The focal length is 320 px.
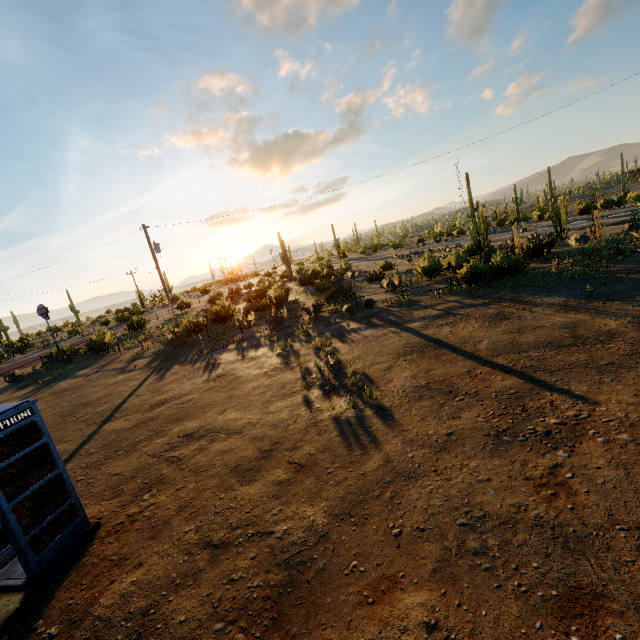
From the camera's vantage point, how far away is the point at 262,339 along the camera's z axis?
17.9m

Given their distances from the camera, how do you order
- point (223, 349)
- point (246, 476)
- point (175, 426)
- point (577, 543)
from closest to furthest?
point (577, 543)
point (246, 476)
point (175, 426)
point (223, 349)

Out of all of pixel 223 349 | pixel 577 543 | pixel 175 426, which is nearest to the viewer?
pixel 577 543

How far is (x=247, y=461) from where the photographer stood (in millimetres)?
6891

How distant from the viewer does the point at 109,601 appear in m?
4.41

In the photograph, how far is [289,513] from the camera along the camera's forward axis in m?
5.21

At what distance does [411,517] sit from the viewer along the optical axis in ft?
15.0

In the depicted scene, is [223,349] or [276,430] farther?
[223,349]

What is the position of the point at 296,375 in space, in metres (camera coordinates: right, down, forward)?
(-0.83, 1.96, 11.32)

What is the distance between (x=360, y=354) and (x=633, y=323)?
311 inches

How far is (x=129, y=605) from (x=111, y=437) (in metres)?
6.79

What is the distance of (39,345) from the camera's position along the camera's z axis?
41.9 m

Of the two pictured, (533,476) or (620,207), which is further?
(620,207)

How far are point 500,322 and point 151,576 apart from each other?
11854 millimetres

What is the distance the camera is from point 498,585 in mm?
3482

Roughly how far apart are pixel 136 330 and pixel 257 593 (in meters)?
35.2

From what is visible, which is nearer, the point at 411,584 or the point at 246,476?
the point at 411,584

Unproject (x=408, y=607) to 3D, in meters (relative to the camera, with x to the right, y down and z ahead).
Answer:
(0.96, 3.12, 3.47)

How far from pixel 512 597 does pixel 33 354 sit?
49.2 m

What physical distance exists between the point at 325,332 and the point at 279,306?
10.8 metres

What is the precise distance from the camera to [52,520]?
210 inches

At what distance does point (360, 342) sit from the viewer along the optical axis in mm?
13211

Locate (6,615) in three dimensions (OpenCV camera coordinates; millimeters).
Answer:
(-4531, 4271, 4625)
